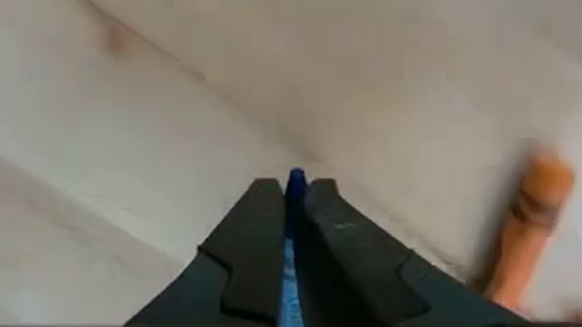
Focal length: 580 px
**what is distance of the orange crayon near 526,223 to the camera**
12.6 cm from the camera.

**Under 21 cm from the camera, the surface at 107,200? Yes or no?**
Yes.

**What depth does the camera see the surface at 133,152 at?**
12.5 cm or so.

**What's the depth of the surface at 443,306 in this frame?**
Estimated at 6.5 cm.

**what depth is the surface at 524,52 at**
Looks like 11.1 cm.

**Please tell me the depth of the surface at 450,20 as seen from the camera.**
10.8 cm.

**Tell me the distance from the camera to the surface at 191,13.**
I'd say 11.0 cm.

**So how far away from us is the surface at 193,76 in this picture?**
Estimated at 11.6 cm.

